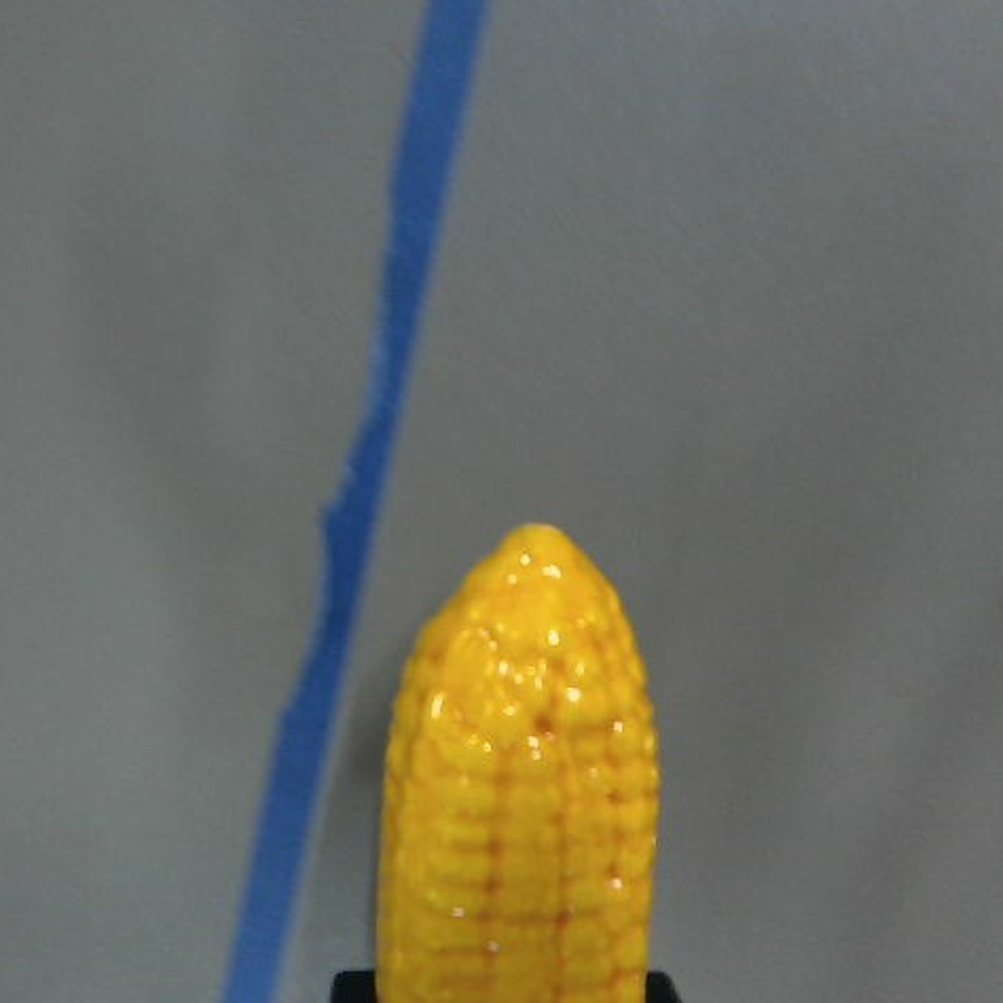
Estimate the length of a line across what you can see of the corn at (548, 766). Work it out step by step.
Actual span ~ 4.0 cm
Edges: (385, 761), (656, 770)
Span in pixels = sqrt((656 - 385)**2 + (770 - 761)**2) = 271 px
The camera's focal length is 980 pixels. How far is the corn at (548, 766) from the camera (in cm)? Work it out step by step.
Depth = focal length * actual span / span in pixels = 980 * 4.0 / 271 = 14.5 cm
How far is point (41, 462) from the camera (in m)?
0.181
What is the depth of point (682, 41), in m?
0.166
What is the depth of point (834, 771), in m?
0.185
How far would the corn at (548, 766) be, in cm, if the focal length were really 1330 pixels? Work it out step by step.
Depth = focal length * actual span / span in pixels = 1330 * 4.0 / 271 = 19.6 cm
